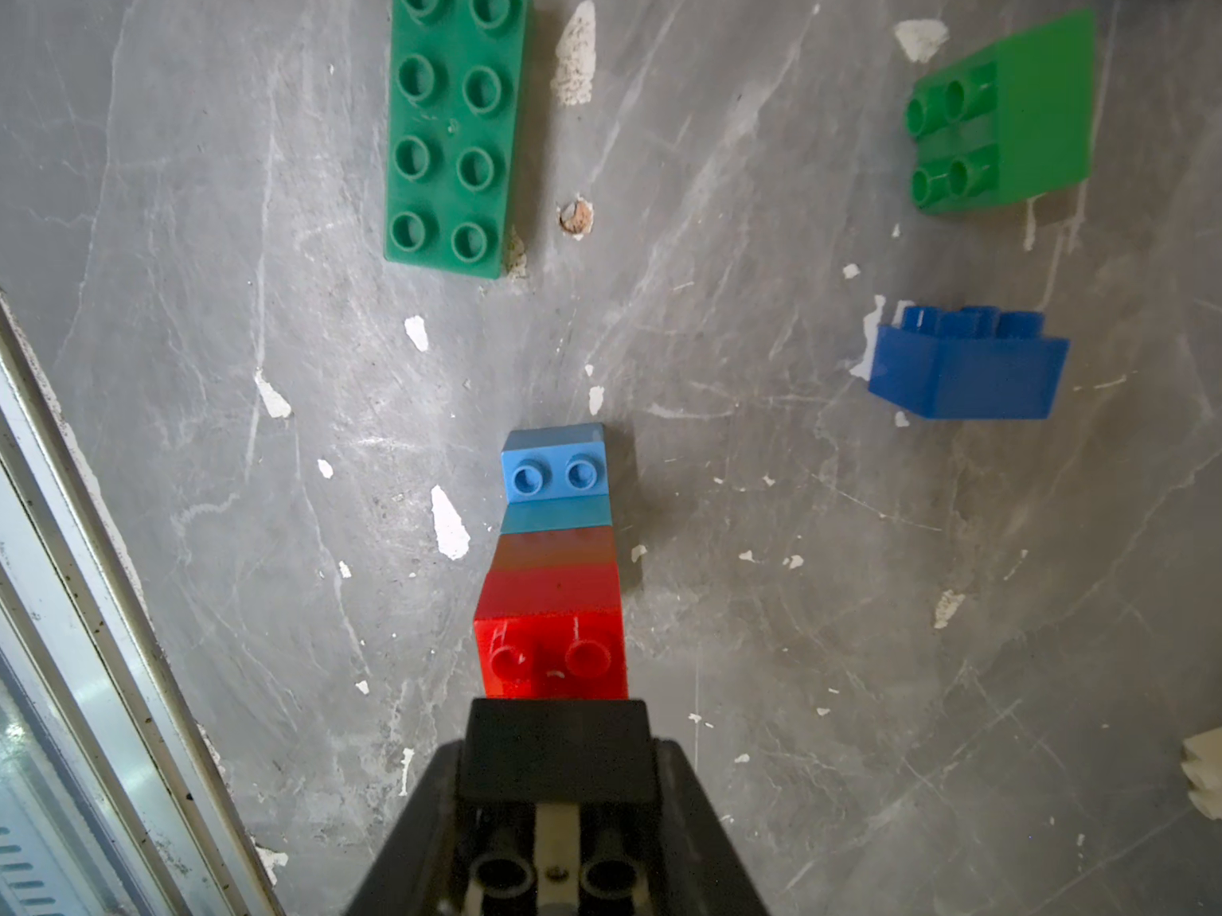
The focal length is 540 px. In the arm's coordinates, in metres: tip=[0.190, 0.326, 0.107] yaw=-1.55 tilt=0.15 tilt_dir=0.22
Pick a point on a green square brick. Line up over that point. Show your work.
Green square brick: at (459, 28)
Spot straight below the gripper: (551, 773)
Offset right in the image ≈ -0.024 m
Offset up in the image ≈ 0.131 m
Image right, in the arm's axes = (cos(yaw), sin(yaw)) = (cos(-1.55), sin(-1.55)) = (0.021, -1.000)
Image up, in the arm's axes = (-sin(yaw), cos(yaw)) = (1.000, 0.021)
Move = offset right · image right + offset up · image up = -0.024 · (0.021, -1.000) + 0.131 · (1.000, 0.021) = (0.130, 0.027) m
Target = tip + move = (0.190, 0.326) + (0.130, 0.027) = (0.320, 0.353) m
Length of the move = √(0.130² + 0.027²) = 0.133 m
Already lined up (within 0.02 m)? 0.133 ≥ 0.02, so no
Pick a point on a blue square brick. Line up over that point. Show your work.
Blue square brick: at (958, 366)
Spot straight below the gripper: (551, 773)
Offset right in the image ≈ 0.102 m
Offset up in the image ≈ 0.058 m
Image right, in the arm's axes = (cos(yaw), sin(yaw)) = (cos(-1.55), sin(-1.55)) = (0.021, -1.000)
Image up, in the arm's axes = (-sin(yaw), cos(yaw)) = (1.000, 0.021)
Move = offset right · image right + offset up · image up = 0.102 · (0.021, -1.000) + 0.058 · (1.000, 0.021) = (0.060, -0.101) m
Target = tip + move = (0.190, 0.326) + (0.060, -0.101) = (0.250, 0.225) m
Length of the move = √(0.060² + (-0.101)²) = 0.117 m
Already lined up (within 0.02 m)? 0.117 ≥ 0.02, so no
